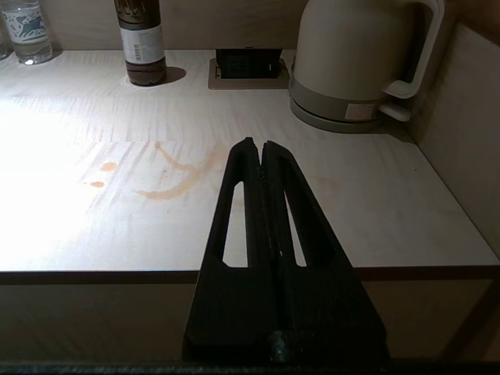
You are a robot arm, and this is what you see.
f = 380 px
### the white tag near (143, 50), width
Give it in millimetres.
I'd put it at 60 mm.

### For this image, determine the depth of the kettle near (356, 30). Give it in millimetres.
421 mm, roughly.

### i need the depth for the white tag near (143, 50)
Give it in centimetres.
I'd say 56.8 cm.

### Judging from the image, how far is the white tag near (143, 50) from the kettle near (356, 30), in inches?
Looks like 12.3 in.

